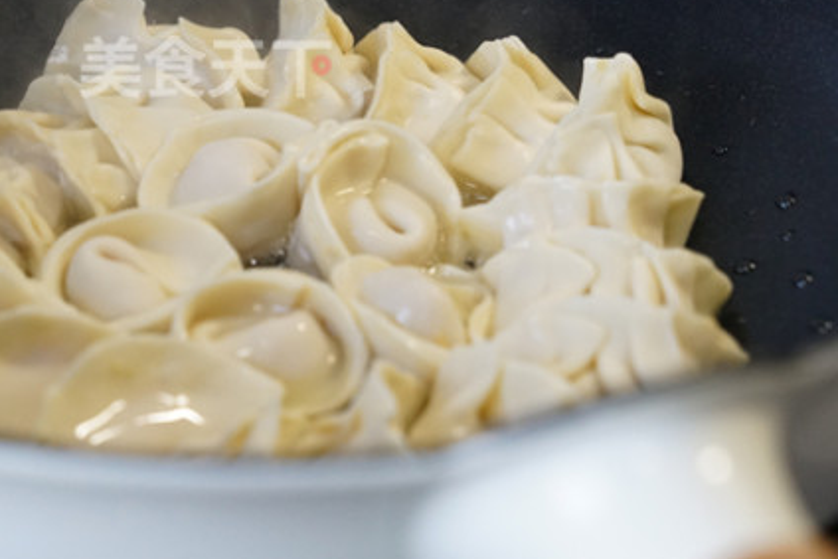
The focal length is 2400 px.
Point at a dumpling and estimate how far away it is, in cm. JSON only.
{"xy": [601, 273], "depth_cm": 56.9}
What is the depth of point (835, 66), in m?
0.65
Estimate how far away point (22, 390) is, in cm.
53.6
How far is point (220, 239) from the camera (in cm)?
59.4
